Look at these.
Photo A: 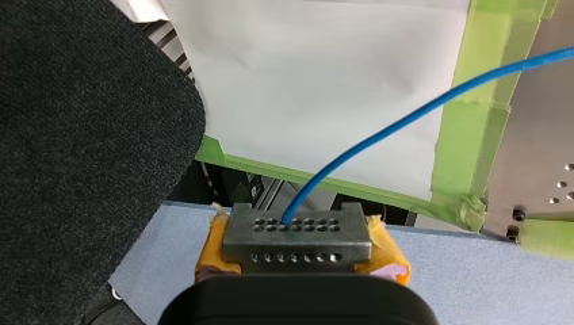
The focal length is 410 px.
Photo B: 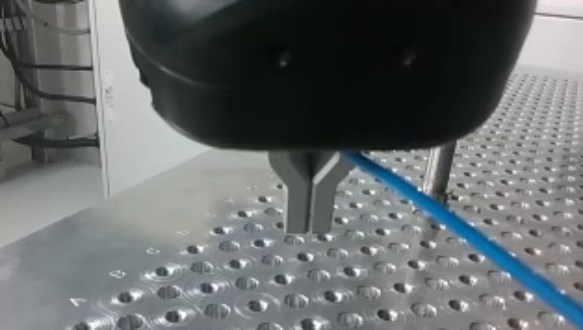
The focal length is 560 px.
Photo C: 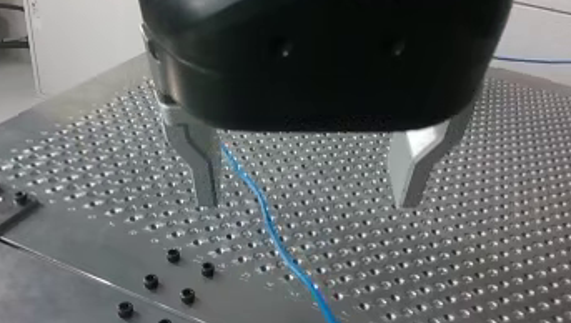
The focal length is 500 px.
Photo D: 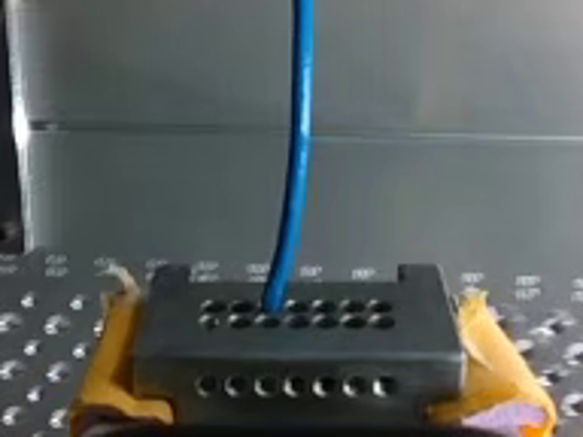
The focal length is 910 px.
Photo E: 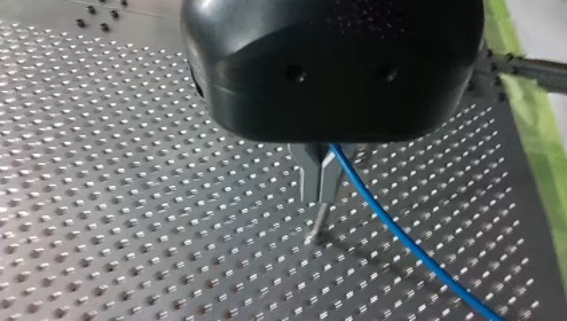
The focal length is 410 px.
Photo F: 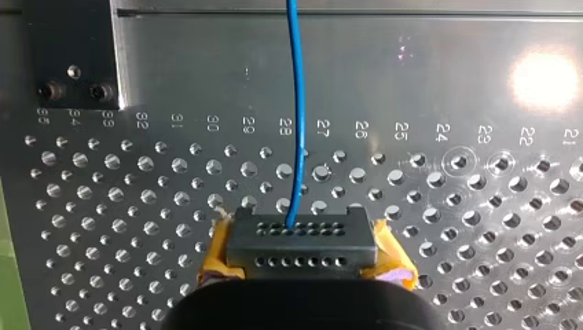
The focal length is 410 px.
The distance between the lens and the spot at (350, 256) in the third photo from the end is 0.343m.
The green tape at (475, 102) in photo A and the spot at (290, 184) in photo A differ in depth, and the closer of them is the green tape at (475, 102) in photo A.
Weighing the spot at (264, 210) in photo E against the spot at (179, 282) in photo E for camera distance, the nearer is the spot at (179, 282) in photo E.
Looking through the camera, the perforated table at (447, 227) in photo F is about 0.223m away.
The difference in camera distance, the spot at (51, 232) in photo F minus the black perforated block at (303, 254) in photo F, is 0.147m.
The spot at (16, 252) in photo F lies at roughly 0.267m from the camera.
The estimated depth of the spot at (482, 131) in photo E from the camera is 0.468m.
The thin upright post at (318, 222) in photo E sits 0.342m from the camera.
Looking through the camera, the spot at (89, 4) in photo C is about 1.670m away.
